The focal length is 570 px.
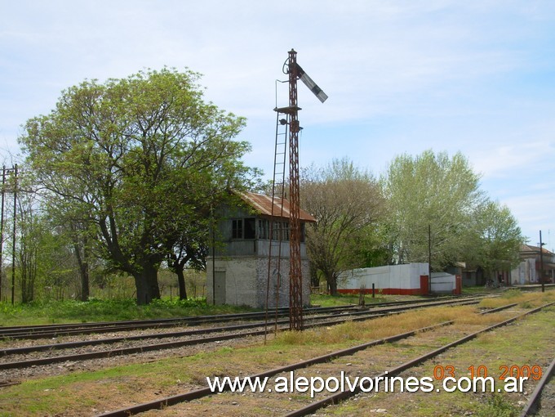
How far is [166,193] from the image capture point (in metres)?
29.3

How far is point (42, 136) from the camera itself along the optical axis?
97.5 ft

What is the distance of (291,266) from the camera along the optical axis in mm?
18719

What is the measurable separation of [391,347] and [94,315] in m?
15.0

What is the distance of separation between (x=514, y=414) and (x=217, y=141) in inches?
1010

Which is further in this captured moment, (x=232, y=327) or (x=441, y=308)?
(x=441, y=308)

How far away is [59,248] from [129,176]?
5.29 m

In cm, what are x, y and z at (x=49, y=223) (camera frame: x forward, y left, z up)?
(2833, 1124, -74)

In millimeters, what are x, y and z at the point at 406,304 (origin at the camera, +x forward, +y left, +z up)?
(39062, -8789, -6516)

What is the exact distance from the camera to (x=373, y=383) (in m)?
10.0

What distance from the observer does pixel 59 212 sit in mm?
27859

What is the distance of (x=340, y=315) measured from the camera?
27625 millimetres

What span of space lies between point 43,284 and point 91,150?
10645 mm

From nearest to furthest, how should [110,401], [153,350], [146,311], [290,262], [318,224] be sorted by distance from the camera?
[110,401] → [153,350] → [290,262] → [146,311] → [318,224]

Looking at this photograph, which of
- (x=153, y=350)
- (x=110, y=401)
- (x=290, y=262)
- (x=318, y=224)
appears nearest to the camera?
(x=110, y=401)

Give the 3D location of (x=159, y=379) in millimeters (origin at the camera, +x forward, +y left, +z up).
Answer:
(10023, 2056, -2981)

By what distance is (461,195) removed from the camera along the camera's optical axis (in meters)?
58.9

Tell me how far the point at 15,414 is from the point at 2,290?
126 feet

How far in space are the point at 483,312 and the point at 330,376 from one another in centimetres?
2010

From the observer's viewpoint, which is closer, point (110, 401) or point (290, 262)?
point (110, 401)

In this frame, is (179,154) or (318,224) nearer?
(179,154)

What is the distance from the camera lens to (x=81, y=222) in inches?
1137

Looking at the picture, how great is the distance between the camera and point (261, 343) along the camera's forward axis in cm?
1627
